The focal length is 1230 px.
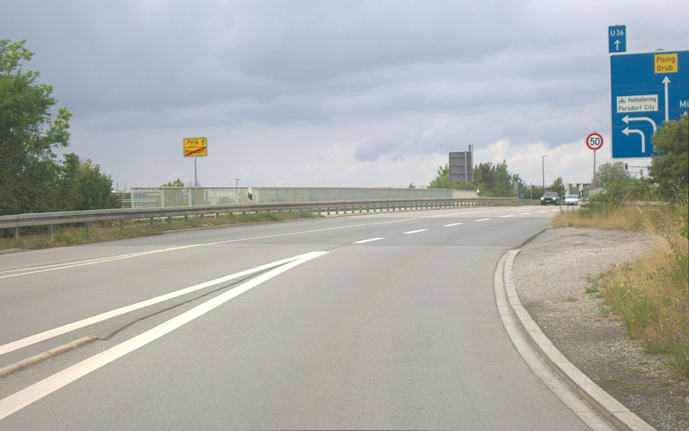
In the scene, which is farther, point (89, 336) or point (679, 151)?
point (679, 151)

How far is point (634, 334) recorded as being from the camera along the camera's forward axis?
1227 centimetres

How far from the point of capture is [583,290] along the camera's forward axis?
56.8ft

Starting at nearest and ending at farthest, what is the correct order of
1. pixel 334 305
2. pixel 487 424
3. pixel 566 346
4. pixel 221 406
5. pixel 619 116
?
1. pixel 487 424
2. pixel 221 406
3. pixel 566 346
4. pixel 334 305
5. pixel 619 116

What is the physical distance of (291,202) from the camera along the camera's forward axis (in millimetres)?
58445

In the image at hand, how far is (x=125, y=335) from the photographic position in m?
13.3

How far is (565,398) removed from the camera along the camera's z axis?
928cm

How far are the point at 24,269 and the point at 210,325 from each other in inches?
422

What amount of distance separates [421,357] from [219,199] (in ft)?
128

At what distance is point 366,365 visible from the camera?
11.1m

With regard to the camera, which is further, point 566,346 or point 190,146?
point 190,146

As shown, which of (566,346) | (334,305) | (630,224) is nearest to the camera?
(566,346)

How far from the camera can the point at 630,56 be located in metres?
40.6

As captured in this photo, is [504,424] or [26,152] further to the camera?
[26,152]

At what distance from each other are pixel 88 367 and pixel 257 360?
1554 mm

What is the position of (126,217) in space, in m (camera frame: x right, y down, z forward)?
(-6.32, 0.18, 35.98)

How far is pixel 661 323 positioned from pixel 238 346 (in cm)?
423

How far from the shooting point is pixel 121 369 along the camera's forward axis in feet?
35.3

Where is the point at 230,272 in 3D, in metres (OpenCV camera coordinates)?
(-2.02, 1.10, 22.27)

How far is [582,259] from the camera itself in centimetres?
2329

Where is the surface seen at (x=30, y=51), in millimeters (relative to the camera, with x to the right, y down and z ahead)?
(-9946, -5053, 39228)

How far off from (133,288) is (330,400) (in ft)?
34.7

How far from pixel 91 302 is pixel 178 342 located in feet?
15.5
